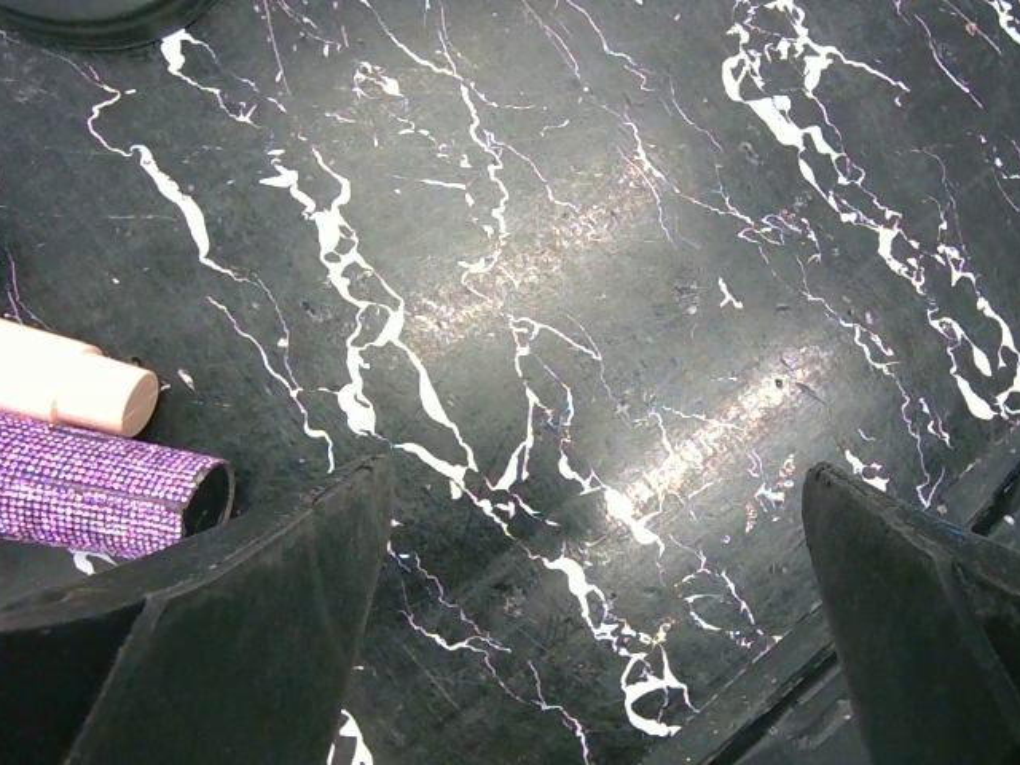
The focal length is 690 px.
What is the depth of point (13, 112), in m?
0.253
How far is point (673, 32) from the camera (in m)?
0.301
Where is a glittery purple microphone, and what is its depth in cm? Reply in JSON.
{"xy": [48, 485], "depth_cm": 20.6}
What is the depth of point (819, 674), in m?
0.302
